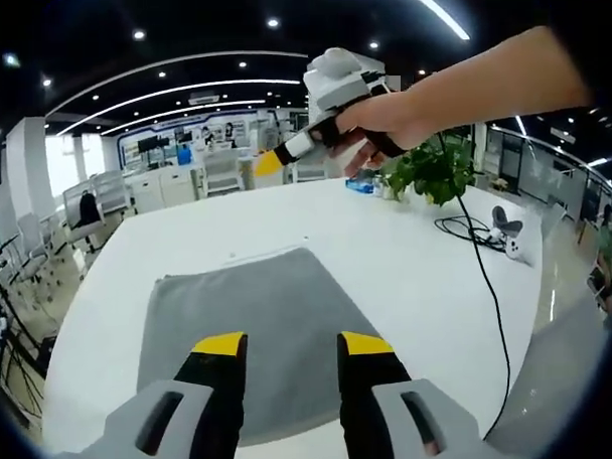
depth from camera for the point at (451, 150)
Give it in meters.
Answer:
0.630 m.
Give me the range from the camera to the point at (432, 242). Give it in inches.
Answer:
21.8 in.
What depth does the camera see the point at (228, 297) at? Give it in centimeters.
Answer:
36.3 cm.
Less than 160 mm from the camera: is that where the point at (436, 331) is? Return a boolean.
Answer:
False
